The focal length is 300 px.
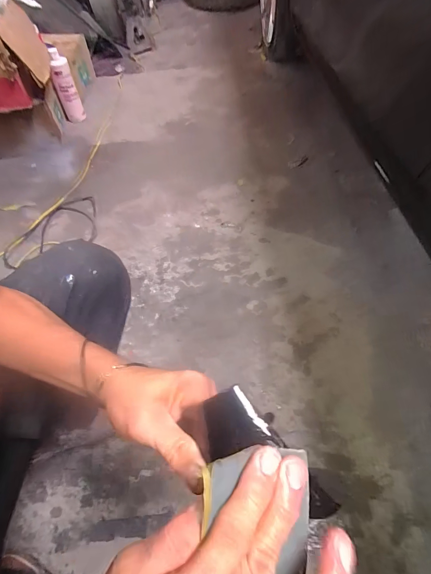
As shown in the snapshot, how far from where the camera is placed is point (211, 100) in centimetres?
129.7

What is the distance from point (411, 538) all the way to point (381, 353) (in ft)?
1.208

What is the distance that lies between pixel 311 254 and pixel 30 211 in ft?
3.201

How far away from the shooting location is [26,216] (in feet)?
3.515

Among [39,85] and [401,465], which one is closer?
[401,465]

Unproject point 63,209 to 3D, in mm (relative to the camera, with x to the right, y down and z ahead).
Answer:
(-540, -274, 1086)

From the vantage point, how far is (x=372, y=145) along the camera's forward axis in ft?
4.305

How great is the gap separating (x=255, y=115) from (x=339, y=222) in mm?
495

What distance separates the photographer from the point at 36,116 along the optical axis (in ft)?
3.902

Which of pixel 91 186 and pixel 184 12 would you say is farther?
pixel 184 12

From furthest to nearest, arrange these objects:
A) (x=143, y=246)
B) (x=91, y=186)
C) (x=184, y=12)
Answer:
1. (x=184, y=12)
2. (x=91, y=186)
3. (x=143, y=246)

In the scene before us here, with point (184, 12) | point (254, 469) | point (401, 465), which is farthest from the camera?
point (184, 12)

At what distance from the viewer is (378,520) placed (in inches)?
22.97

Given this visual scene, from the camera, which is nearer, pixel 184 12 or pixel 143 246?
pixel 143 246

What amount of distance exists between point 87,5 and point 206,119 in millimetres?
1265

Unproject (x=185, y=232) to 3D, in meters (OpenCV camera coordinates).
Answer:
(-0.097, -0.175, 0.995)

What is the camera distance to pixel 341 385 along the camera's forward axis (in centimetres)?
72.5

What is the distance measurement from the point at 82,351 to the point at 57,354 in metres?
0.026

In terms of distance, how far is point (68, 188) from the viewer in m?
1.157

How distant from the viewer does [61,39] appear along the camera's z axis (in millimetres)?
1348

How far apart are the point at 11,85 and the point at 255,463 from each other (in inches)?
53.28

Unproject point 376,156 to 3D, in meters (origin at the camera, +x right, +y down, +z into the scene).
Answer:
(0.678, -0.552, 1.322)

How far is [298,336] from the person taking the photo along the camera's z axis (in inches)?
31.07
